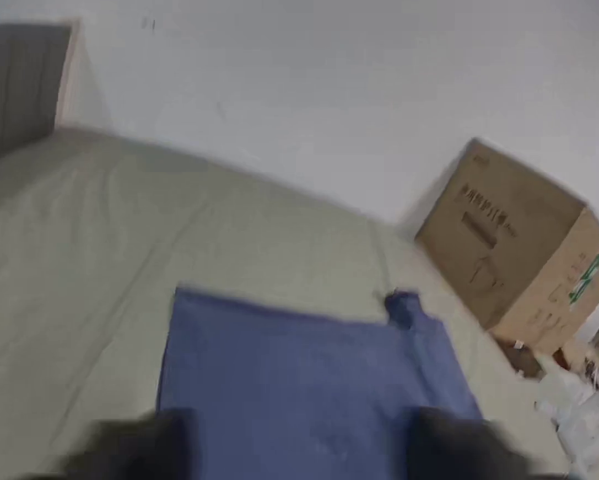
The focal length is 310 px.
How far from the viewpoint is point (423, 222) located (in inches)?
51.59

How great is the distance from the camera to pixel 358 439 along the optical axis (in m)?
0.354

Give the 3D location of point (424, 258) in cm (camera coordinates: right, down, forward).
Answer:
(47.1, 6.2, 112.3)

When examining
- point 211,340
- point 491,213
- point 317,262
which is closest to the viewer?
point 211,340

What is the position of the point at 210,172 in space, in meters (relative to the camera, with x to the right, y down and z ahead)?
(-0.280, -0.218, 0.958)

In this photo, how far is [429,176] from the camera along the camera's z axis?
1.207 m

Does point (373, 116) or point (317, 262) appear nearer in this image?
point (317, 262)

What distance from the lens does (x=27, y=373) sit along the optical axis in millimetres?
240

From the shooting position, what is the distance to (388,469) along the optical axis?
0.326 meters

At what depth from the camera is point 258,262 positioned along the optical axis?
2.051ft

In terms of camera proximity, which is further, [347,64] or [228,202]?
[347,64]

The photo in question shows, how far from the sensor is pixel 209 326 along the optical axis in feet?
1.402

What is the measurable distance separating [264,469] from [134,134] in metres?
1.085

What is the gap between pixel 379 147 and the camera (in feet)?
3.693

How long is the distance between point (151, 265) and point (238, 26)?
0.823 meters

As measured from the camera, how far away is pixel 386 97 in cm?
103.4

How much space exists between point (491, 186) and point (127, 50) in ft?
4.376

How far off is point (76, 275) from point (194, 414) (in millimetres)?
278

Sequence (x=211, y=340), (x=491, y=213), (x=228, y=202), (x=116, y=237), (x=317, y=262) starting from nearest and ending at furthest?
(x=211, y=340), (x=116, y=237), (x=317, y=262), (x=228, y=202), (x=491, y=213)

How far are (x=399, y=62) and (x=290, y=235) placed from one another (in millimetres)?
747

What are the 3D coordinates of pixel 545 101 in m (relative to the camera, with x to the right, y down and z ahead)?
(1.086, -0.658, 1.040)

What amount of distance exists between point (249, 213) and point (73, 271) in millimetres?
474

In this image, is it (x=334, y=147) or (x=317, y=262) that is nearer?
(x=317, y=262)
